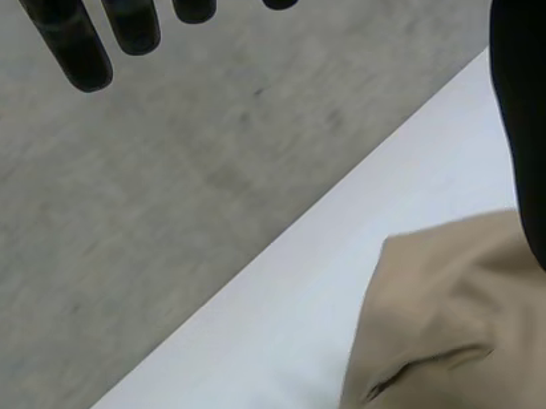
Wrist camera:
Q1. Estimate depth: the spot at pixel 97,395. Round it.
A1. 62 centimetres

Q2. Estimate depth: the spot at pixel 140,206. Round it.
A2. 64 centimetres

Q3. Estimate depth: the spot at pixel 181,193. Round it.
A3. 66 centimetres

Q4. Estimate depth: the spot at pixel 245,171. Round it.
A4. 69 centimetres

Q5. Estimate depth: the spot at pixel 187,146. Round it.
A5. 66 centimetres

